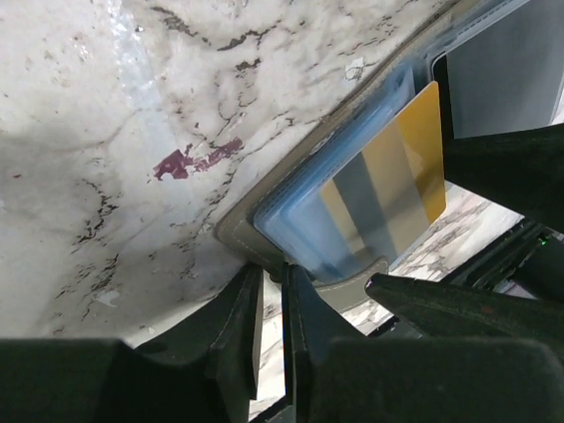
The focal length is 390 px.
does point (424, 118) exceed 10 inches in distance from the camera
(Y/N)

N.

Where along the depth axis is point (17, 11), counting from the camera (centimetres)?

6.7 centimetres.

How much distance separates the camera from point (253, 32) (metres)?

0.094 metres.

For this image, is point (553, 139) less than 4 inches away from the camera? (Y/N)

N.

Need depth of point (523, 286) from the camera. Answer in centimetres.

40.0 centimetres.

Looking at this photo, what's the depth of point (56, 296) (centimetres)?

10.5 centimetres.

